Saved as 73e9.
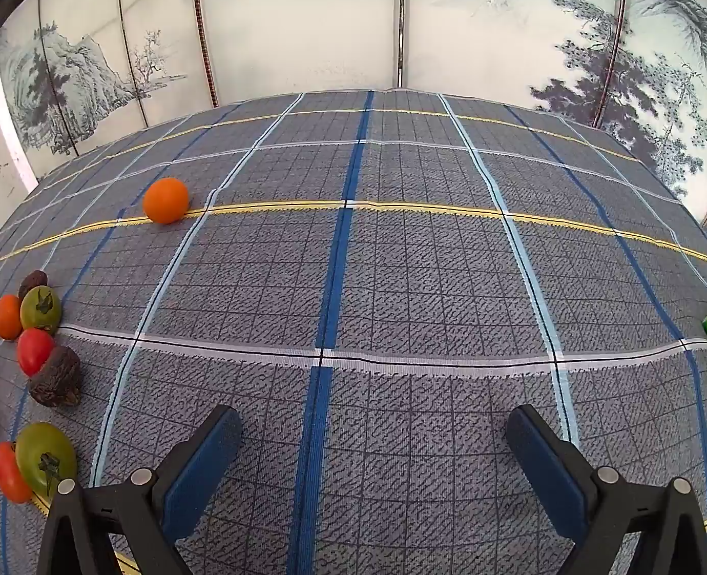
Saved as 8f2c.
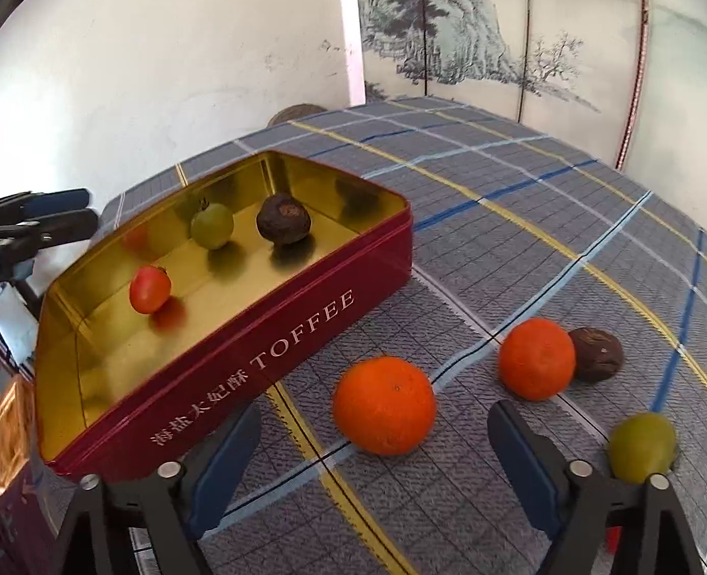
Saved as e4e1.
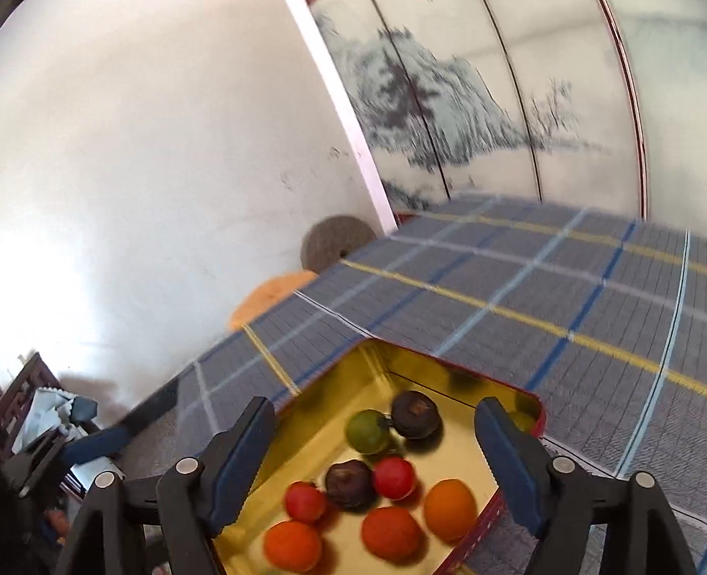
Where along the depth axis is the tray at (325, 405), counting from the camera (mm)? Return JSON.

{"result_mm": 267}

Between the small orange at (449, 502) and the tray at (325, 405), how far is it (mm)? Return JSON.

{"result_mm": 148}

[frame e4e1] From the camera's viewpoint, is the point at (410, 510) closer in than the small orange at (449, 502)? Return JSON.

{"result": false}

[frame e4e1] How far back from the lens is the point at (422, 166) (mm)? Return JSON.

{"result_mm": 1442}

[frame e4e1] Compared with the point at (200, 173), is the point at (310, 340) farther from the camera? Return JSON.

{"result": false}

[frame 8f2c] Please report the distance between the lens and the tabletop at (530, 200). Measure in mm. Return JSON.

{"result_mm": 258}

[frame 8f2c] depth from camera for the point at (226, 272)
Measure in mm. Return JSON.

{"result_mm": 215}

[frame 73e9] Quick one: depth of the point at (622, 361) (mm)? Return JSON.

{"result_mm": 111}

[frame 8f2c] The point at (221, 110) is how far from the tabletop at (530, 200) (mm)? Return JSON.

{"result_mm": 1618}

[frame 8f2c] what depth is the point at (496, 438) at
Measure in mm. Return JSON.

{"result_mm": 93}

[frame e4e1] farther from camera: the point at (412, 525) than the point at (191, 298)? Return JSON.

{"result": false}

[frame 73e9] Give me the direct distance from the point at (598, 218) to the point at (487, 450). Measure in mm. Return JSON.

{"result_mm": 210}

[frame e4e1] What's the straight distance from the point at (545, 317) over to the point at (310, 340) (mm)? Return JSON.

{"result_mm": 288}

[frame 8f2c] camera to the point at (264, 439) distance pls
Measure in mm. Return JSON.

{"result_mm": 128}

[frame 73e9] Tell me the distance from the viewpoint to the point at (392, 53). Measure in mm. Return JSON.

{"result_mm": 594}

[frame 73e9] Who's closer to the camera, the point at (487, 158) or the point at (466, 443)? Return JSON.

{"result": "point at (466, 443)"}

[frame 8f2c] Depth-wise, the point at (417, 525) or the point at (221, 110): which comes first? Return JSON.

{"result": "point at (417, 525)"}

